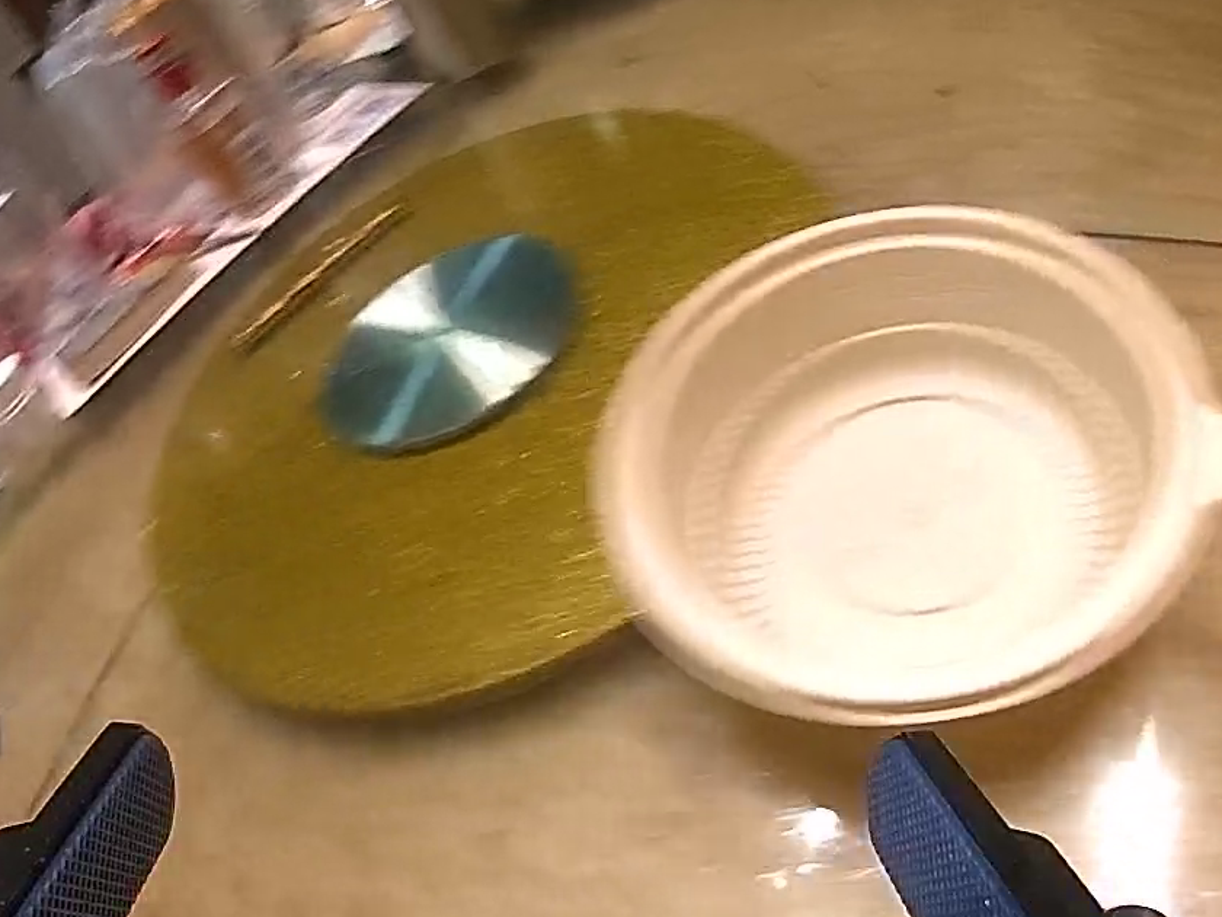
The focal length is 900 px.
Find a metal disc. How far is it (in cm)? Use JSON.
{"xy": [461, 335], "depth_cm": 35.8}
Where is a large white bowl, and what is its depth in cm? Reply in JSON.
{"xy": [914, 460], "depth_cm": 22.7}
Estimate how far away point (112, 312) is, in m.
0.515
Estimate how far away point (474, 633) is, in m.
0.276
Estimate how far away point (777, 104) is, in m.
0.406
